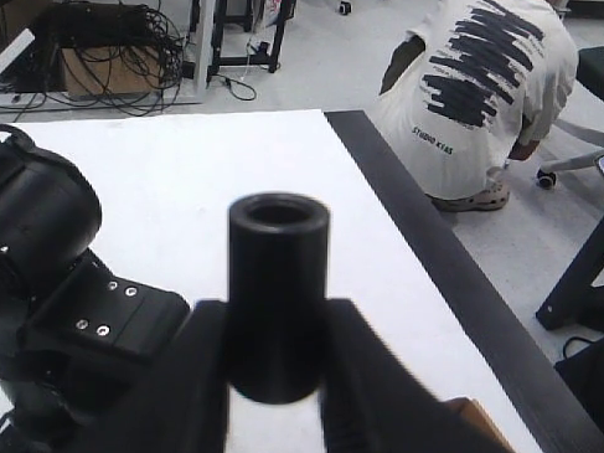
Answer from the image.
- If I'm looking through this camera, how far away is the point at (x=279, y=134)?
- 85cm
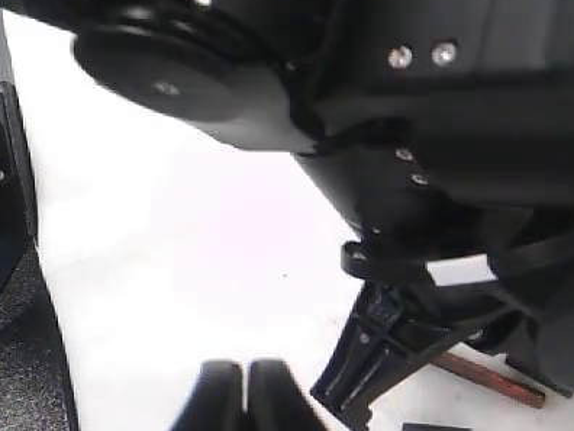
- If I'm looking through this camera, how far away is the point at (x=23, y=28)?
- 54cm
